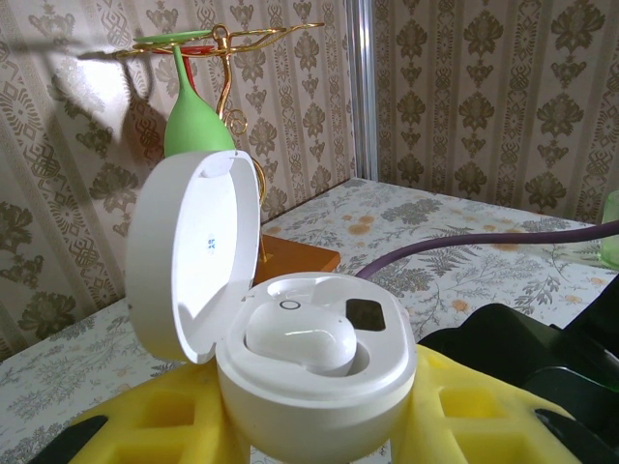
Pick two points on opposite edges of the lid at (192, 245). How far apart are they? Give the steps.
True span ≈ 4.0 cm
Opposite edges: (178, 360), (204, 152)
Span in the image = √((204 − 178)² + (360 − 152)²) = 210 px
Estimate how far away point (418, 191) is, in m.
0.81
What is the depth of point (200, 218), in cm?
9.5
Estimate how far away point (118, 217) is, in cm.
55.6
